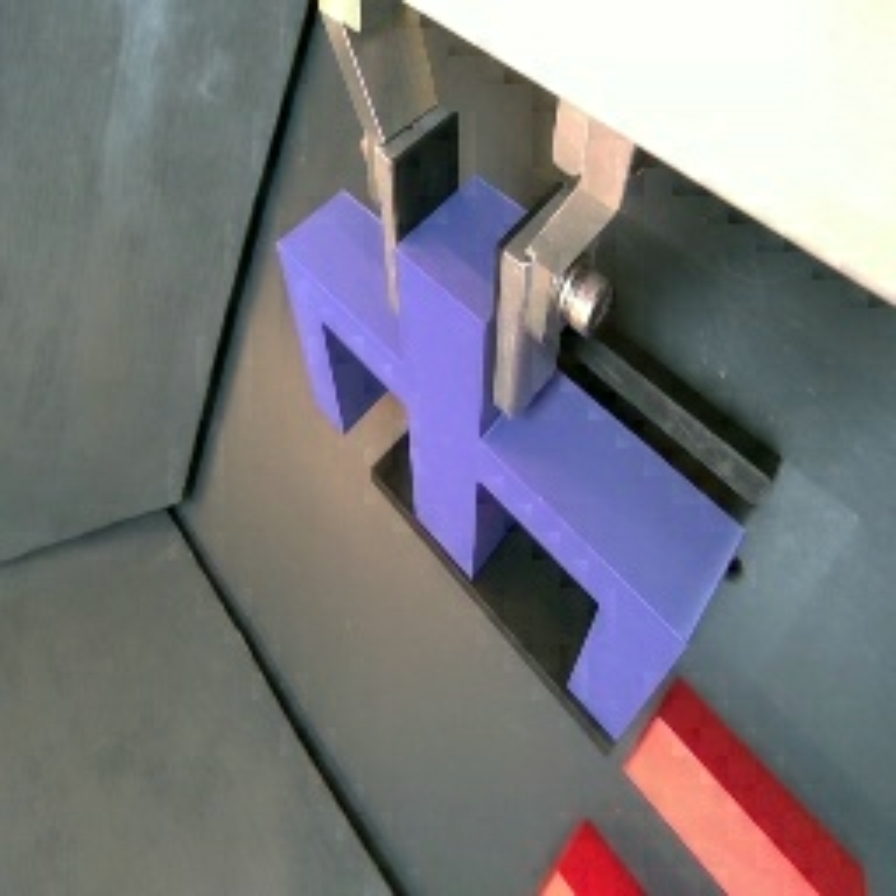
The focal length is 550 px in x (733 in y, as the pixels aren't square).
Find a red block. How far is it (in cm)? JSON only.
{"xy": [708, 785], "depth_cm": 16.6}
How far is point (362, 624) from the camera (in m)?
0.287
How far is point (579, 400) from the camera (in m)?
0.156
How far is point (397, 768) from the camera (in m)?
0.278
